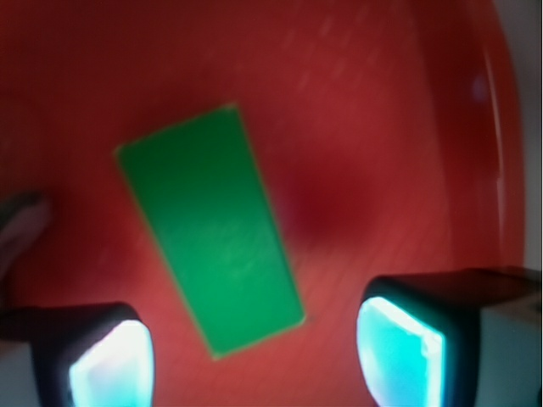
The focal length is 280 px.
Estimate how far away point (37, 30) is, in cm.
7.1
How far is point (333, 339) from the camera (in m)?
0.106
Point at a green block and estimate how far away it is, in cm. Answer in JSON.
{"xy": [209, 227], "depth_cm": 8.1}
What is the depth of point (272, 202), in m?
0.091
